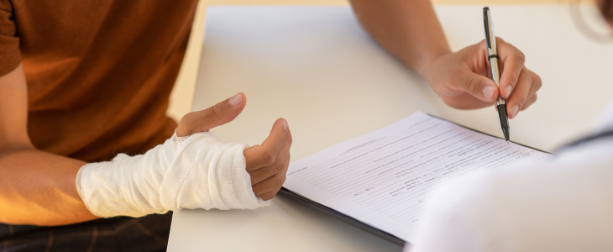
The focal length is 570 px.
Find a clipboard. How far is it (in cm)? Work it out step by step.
Pixel: (356, 222)
Opposite edges: (280, 194), (545, 151)
Apparent size = sqrt((545 - 280)**2 + (194 - 151)**2) = 268 px
Physical size ~ 25.2 cm
Distance = focal length * physical size / apparent size = 570 * 25.2 / 268 = 53.6 cm
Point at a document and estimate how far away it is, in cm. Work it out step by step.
Pixel: (399, 170)
Opposite edges: (285, 187), (550, 154)
Apparent size = sqrt((550 - 285)**2 + (187 - 154)**2) = 267 px
Physical size ~ 27.9 cm
Distance = focal length * physical size / apparent size = 570 * 27.9 / 267 = 59.6 cm
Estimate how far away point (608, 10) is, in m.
0.45
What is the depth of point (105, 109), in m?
0.84
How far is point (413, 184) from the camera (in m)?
0.57
